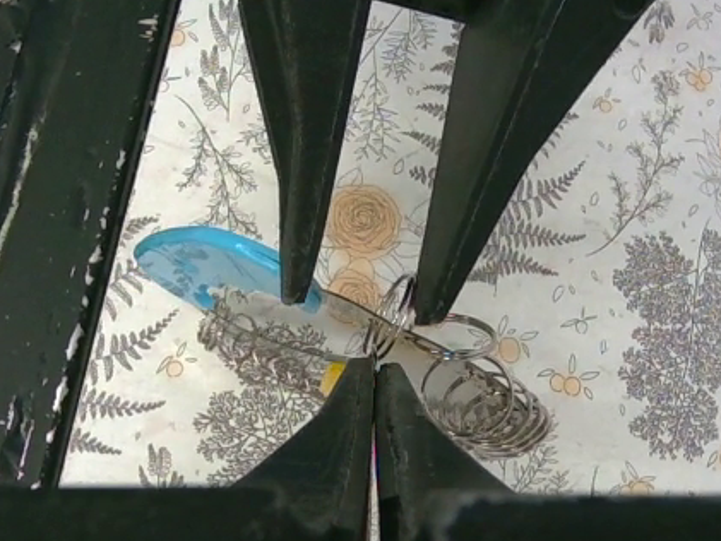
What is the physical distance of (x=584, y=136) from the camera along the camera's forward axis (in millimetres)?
371

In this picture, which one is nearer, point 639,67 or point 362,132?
point 362,132

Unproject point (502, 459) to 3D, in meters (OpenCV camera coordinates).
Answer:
(0.067, 0.090, 0.312)

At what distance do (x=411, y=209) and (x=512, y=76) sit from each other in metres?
0.22

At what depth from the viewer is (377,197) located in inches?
13.53

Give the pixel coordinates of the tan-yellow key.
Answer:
(334, 374)

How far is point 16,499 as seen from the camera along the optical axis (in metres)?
0.03

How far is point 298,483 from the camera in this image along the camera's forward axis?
80mm

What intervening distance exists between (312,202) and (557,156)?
0.26m

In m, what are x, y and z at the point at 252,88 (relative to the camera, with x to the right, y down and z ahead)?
(-0.055, -0.094, 0.352)

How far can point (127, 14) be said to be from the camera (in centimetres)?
35.3

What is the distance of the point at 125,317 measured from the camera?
1.017 feet

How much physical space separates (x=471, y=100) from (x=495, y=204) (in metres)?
0.03

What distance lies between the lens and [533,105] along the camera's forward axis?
12.3 cm

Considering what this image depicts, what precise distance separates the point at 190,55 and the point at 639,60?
0.833ft

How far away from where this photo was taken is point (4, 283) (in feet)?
1.01

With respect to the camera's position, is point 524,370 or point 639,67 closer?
point 524,370

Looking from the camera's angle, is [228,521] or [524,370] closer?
[228,521]
